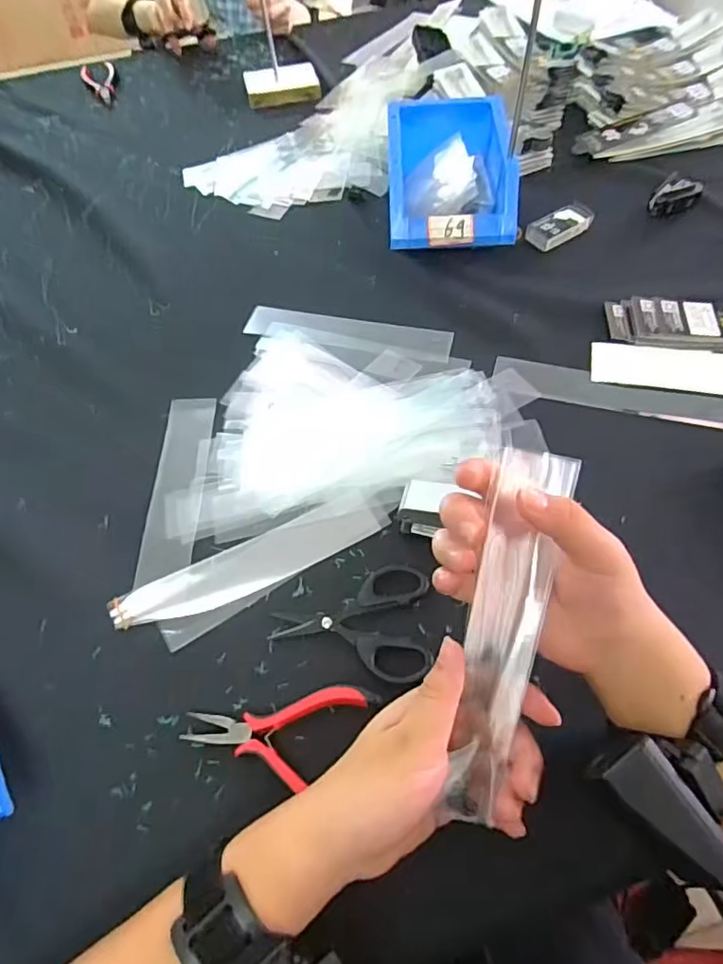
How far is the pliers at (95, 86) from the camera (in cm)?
82.1
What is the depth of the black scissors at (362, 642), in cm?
39.0
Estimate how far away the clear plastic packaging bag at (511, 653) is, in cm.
30.4
